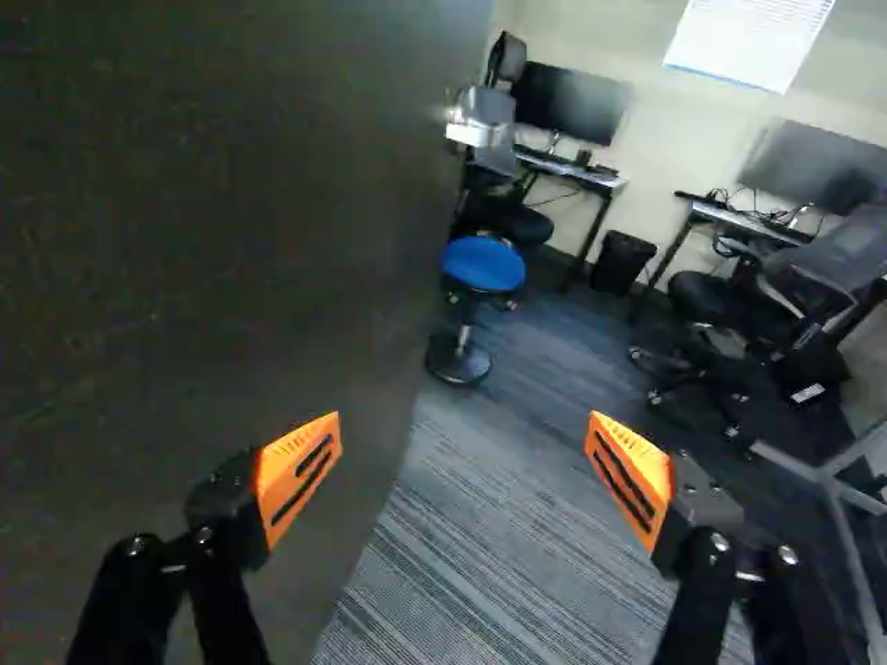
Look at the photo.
How much is the width of the dark bin in meters?
0.3 meters
How far is the handle from me, looking through this camera in meters?
0.4 meters
Estimate how far the dark bin lies from the blue-topped stool in the physical scene. (Unit: meters)
1.7 meters
Of the dark bin and the blue-topped stool, which is a longer way from the camera?
the dark bin
